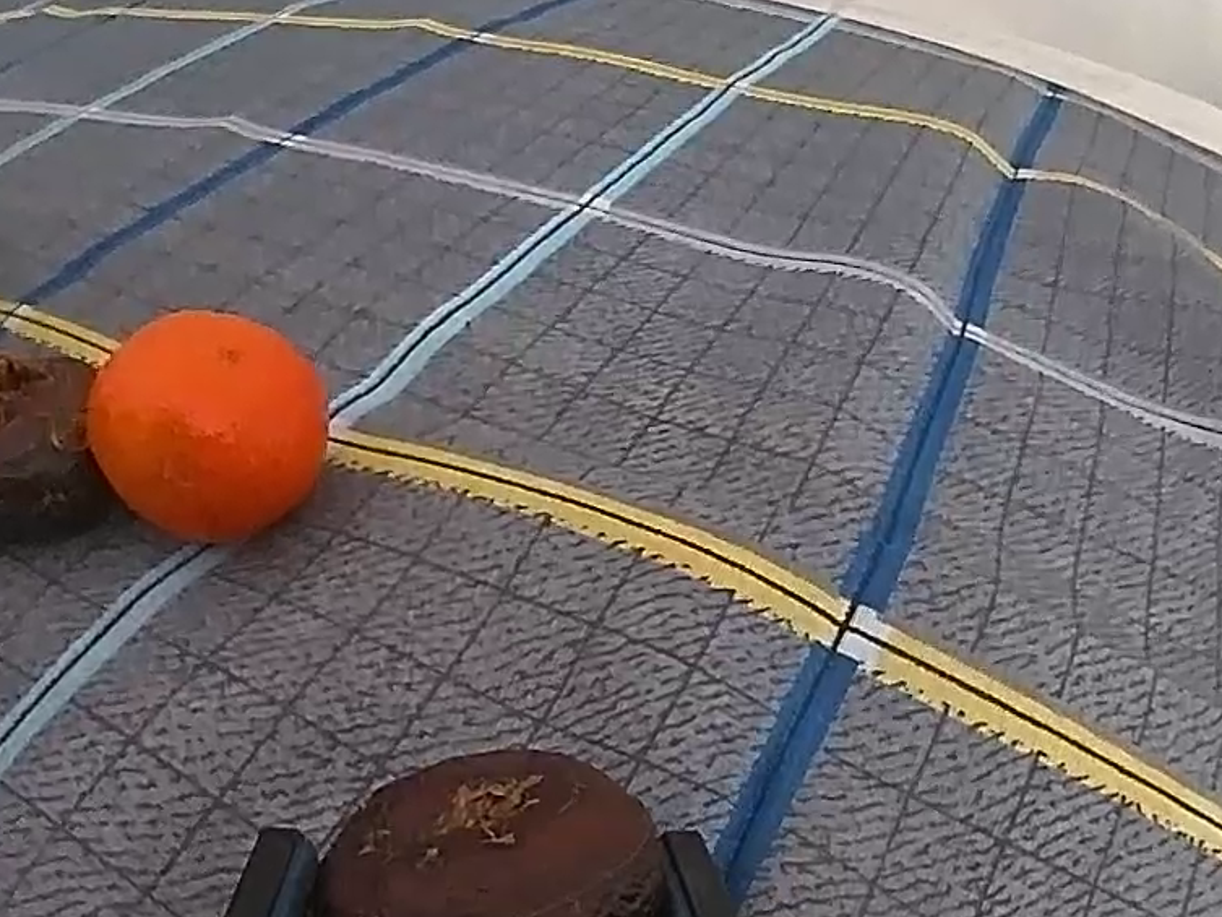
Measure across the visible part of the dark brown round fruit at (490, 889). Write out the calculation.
Physical size ≈ 3.8 cm
Opposite edges: (312, 897), (661, 882)
Size in the image = √((661 − 312)² + (897 − 882)²) = 349 px
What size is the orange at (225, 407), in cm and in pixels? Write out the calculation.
Physical size ≈ 3.9 cm
Opposite edges: (129, 505), (291, 342)
Size in the image = √((291 − 129)² + (505 − 342)²) = 230 px
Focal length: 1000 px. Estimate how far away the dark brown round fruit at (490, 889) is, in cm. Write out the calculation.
Depth = focal length × physical size / size in the image = 1000 × 3.8 / 349 = 10.9 cm
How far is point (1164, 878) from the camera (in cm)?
12.1
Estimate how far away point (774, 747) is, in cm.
14.2
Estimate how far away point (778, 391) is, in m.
0.194
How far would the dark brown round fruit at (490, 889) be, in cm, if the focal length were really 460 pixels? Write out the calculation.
Depth = focal length × physical size / size in the image = 460 × 3.8 / 349 = 5.0 cm
